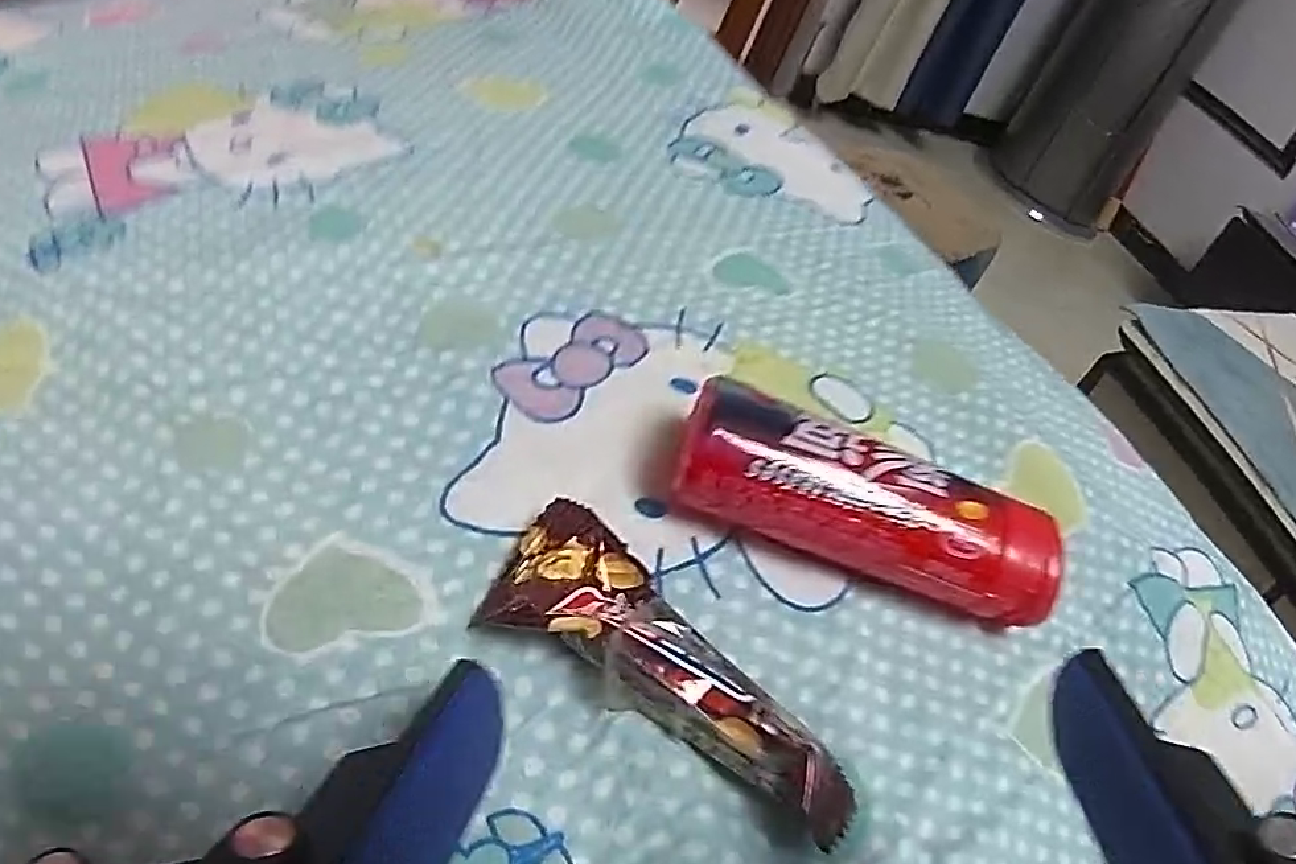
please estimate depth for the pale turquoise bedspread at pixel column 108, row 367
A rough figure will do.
14 cm.
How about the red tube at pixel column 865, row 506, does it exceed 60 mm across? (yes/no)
No.
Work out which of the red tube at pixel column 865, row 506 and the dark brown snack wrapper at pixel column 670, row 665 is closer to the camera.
The dark brown snack wrapper.
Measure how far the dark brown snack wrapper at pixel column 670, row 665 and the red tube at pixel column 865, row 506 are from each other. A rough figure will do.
6 cm.
